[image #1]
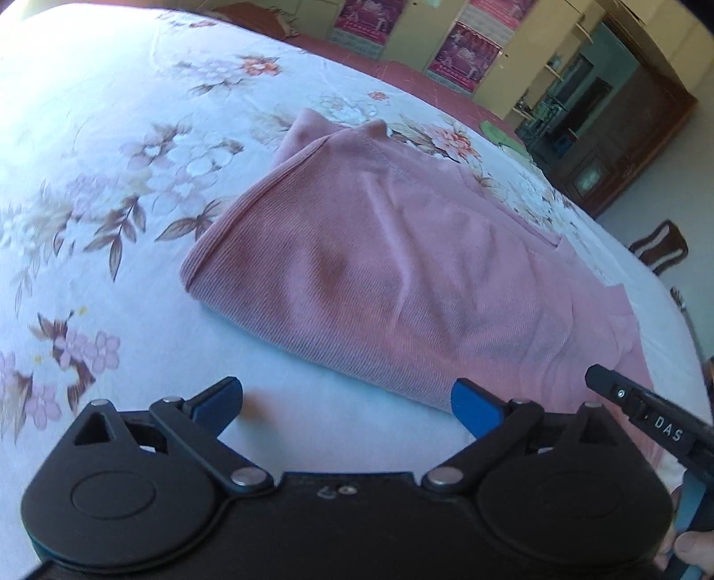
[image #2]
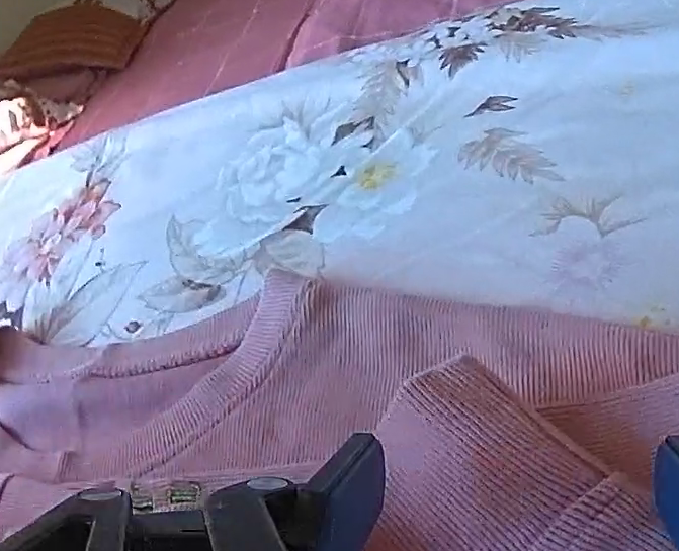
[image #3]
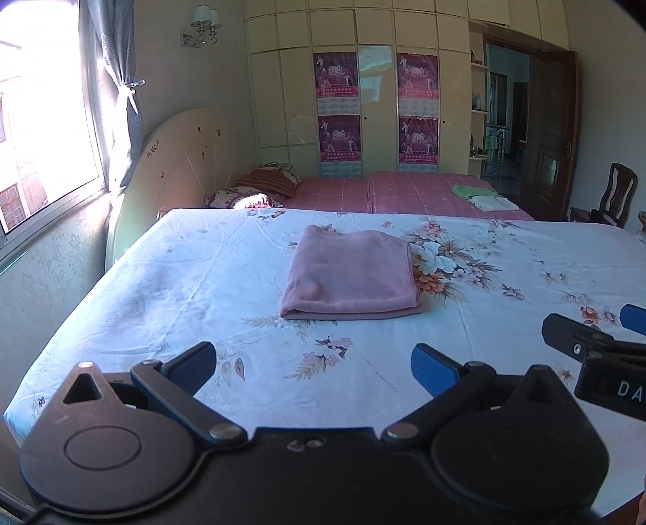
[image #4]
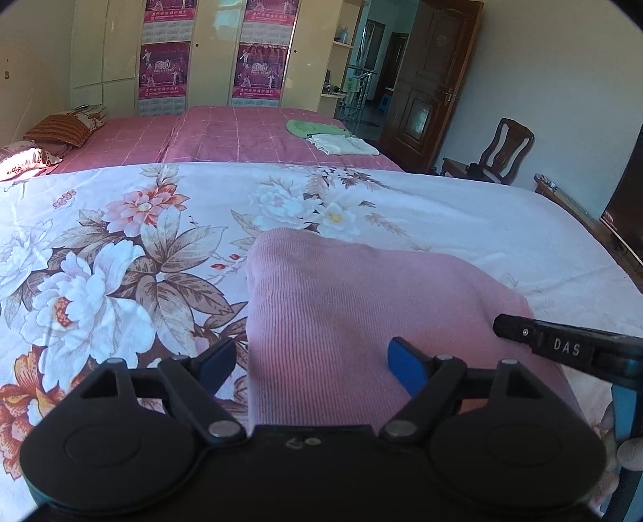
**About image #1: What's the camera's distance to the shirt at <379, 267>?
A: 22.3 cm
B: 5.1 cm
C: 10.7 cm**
A

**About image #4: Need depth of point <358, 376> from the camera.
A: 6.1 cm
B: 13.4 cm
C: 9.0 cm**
B

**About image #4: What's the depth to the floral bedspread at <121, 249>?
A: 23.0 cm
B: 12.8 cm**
A

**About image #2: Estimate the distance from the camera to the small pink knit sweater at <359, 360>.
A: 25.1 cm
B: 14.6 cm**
A

